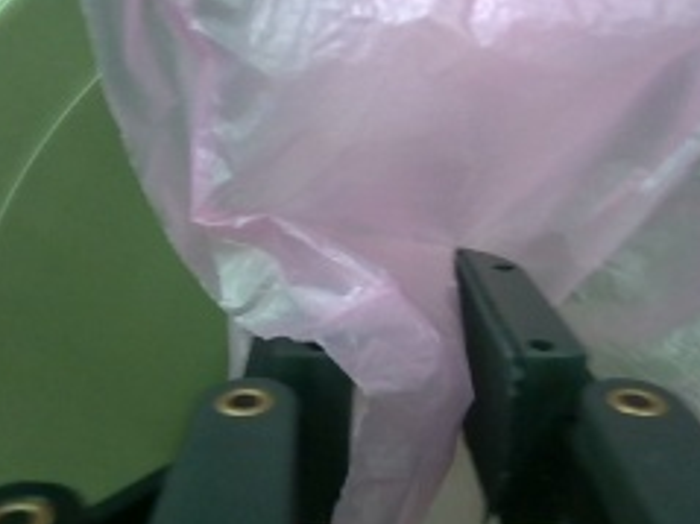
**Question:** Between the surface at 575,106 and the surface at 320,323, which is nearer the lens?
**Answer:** The surface at 320,323

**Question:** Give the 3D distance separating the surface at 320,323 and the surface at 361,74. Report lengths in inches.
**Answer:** ~1.8 in

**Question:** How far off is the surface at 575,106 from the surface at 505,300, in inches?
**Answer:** ~1.7 in

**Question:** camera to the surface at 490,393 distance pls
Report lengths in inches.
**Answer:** ~3.1 in

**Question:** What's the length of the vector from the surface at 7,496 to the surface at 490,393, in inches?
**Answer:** ~2.2 in

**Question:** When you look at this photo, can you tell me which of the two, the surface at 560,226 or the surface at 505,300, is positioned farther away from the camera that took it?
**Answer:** The surface at 560,226

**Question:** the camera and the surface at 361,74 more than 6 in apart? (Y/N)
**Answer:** N

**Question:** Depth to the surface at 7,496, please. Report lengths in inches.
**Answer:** ~2.4 in

